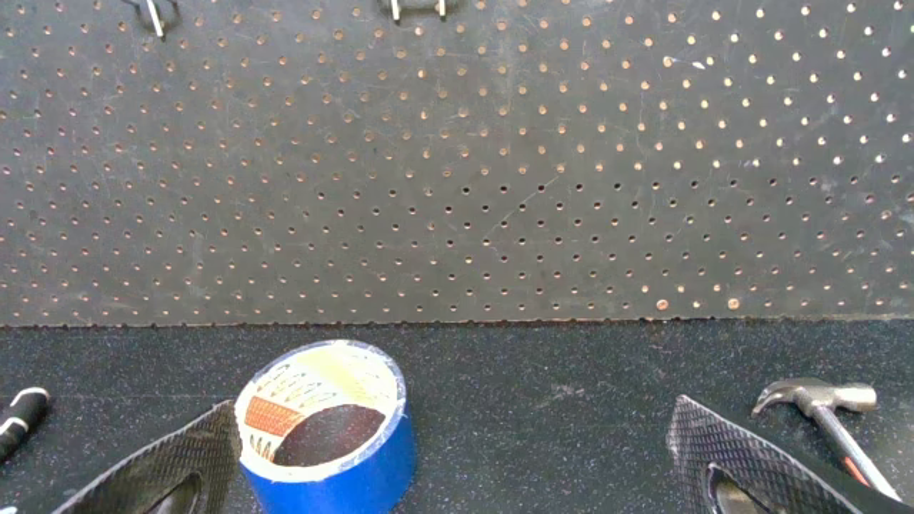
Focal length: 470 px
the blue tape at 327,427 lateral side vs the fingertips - left
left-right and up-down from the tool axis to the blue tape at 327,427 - left 3.1 inches, down 6.0 inches
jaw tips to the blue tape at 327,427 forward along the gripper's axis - 5.1 inches
